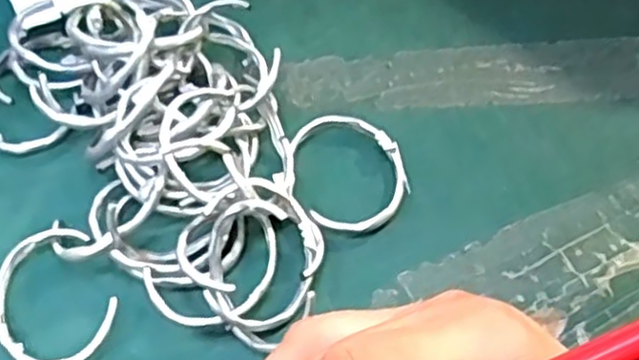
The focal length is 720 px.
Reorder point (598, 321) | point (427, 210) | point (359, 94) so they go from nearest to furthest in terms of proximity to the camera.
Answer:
point (598, 321) < point (427, 210) < point (359, 94)

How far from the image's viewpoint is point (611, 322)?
0.323 metres

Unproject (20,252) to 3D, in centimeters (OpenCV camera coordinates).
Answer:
(-14.2, 3.5, 35.0)

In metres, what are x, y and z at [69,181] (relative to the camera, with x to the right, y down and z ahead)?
(-0.129, 0.001, 0.378)

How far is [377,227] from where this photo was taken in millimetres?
351

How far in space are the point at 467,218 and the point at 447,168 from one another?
0.098 feet

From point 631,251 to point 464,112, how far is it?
0.365 feet

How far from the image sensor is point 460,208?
0.356 meters

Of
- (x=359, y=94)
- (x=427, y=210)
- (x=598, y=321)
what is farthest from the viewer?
(x=359, y=94)

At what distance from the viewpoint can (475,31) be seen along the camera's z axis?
1.370ft

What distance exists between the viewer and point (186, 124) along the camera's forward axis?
35.5 cm

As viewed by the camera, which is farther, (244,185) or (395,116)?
(395,116)

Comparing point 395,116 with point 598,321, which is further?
point 395,116

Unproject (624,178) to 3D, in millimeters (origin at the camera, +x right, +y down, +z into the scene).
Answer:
(155, -1, 359)

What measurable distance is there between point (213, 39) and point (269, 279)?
14.5cm

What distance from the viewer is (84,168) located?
38.2cm

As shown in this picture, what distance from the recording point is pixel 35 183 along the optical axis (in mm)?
379

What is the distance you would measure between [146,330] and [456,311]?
0.192 meters

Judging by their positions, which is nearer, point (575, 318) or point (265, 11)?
point (575, 318)

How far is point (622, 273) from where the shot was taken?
33.2 centimetres

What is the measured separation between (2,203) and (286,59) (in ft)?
0.550

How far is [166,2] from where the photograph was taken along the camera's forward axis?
0.406m
